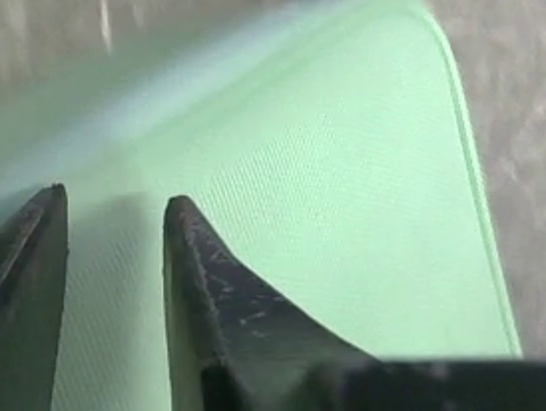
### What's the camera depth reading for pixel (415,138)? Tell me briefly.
9.6 inches from the camera.

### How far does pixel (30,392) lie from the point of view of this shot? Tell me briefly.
Around 4.4 inches.

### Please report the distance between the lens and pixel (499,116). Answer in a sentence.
Pixel (499,116) sits about 20.7 inches away.

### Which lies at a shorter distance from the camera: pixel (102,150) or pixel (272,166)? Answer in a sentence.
Pixel (102,150) is nearer the lens.

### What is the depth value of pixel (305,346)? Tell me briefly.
Estimated at 3.2 inches.

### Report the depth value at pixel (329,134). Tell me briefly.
Around 8.5 inches.

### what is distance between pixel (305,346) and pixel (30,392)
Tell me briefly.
approx 1.9 inches

